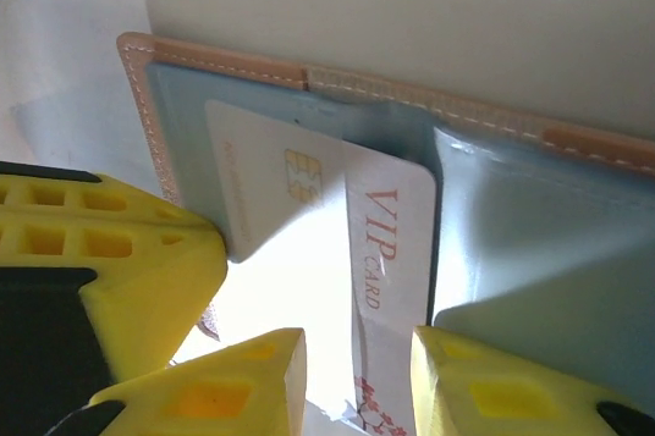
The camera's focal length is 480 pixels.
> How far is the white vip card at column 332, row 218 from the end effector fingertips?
The white vip card at column 332, row 218 is located 2.7 centimetres from the end effector's fingertips.
